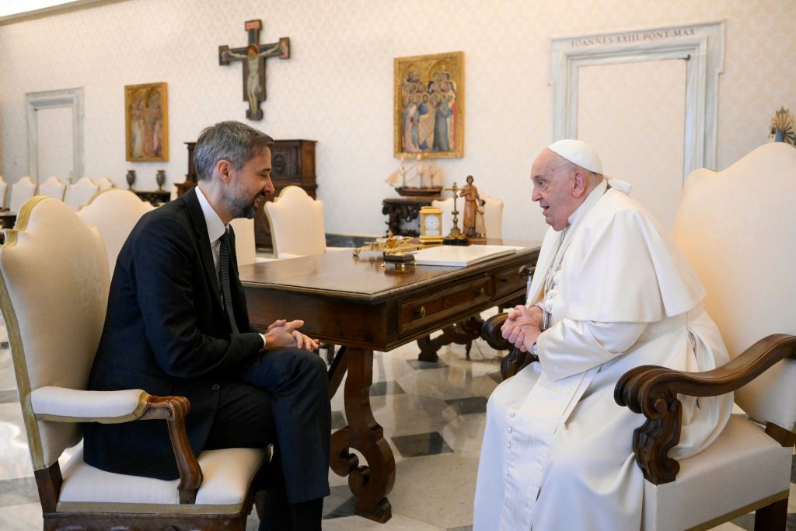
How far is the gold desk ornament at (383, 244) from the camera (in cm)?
394.7
